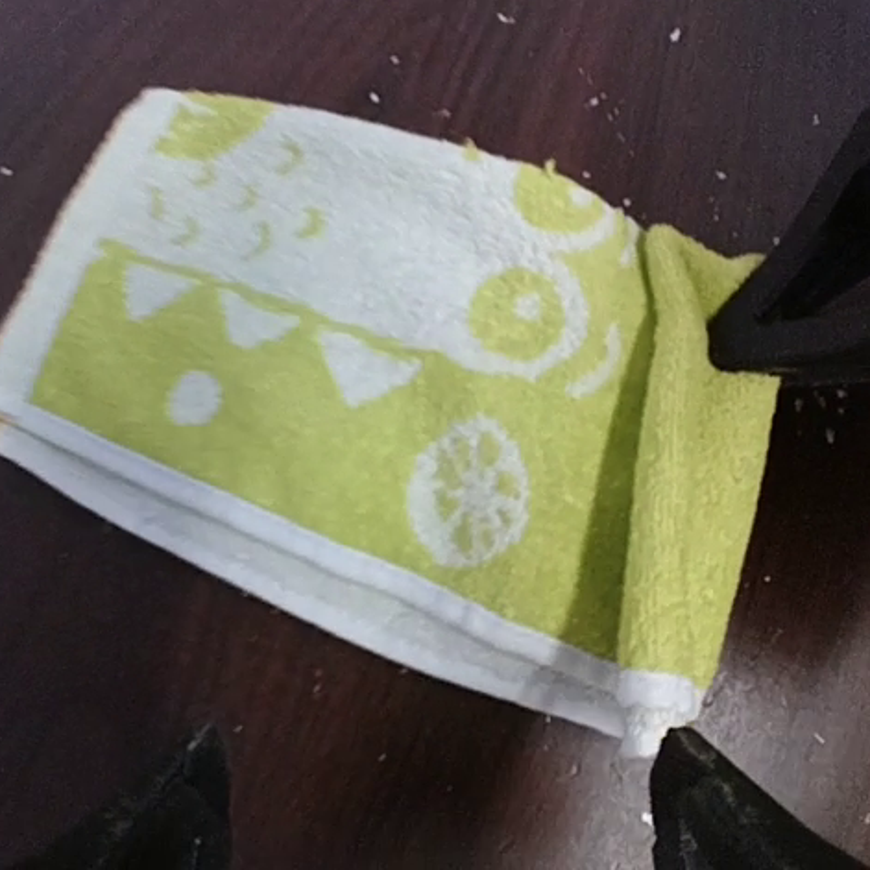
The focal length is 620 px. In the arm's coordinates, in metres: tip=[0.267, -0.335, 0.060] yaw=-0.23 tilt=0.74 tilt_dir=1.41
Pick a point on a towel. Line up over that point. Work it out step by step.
Towel: at (374, 370)
Where the gripper would land: (451, 729)
Gap right in the picture ≈ -0.019 m
Gap up in the picture ≈ 0.087 m
Picture right, in the arm's axes = (cos(yaw), sin(yaw)) = (cos(-0.23), sin(-0.23)) = (0.974, -0.228)
Picture up, in the arm's axes = (-sin(yaw), cos(yaw)) = (0.228, 0.974)
Move = gap right × picture right + gap up × picture up = -0.019 × (0.974, -0.228) + 0.087 × (0.228, 0.974) = (0.001, 0.089) m
New position = tip + move = (0.267, -0.335) + (0.001, 0.089) = (0.268, -0.246) m
Length of the move = √(0.001² + 0.089²) = 0.089 m
Lined up to begin with (within 0.02 m)? 0.089 ≥ 0.02, so no
